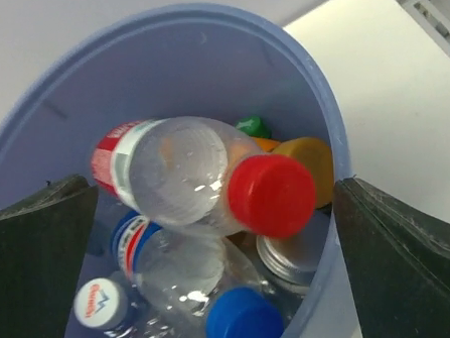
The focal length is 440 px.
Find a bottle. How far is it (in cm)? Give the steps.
Pixel: (181, 165)
Edges: (188, 232), (220, 122)
Size in pixels = sqrt((220 - 188)**2 + (232 - 122)**2) = 115 px
Physical size ~ 6.7 cm
Depth = focal length * physical size / size in pixels = 440 * 6.7 / 115 = 25.6 cm
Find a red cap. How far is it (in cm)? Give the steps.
Pixel: (270, 185)
Edges: (227, 196), (314, 196)
Size in pixels = 314 - 227 = 87 px
Physical size ~ 3.4 cm
Depth = focal length * physical size / size in pixels = 440 * 3.4 / 87 = 17.2 cm
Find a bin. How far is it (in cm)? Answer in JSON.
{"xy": [196, 59], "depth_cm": 30.2}
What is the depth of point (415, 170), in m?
0.45
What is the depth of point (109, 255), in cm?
31.9
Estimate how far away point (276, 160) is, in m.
0.17
